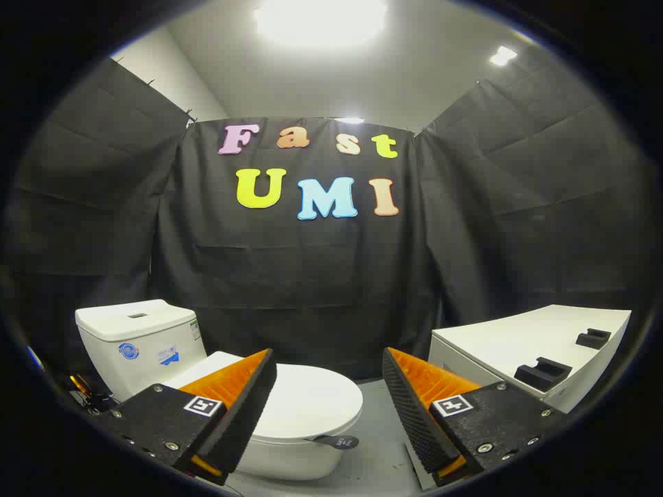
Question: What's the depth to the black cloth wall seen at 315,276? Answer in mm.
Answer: 1207 mm

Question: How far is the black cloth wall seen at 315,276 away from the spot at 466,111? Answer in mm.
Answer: 1546 mm

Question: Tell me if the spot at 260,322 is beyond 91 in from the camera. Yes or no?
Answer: no

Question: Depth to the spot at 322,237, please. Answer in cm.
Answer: 127.6 cm

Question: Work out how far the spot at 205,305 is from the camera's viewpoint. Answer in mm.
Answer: 1054 mm

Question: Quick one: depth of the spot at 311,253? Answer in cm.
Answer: 124.0 cm

